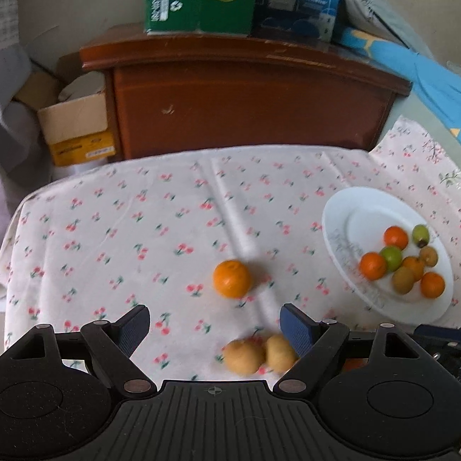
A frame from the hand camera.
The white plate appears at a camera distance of 30 cm.
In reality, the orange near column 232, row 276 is 3 cm wide.
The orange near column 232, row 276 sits 21 cm from the camera.
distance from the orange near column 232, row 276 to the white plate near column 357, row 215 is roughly 20 cm
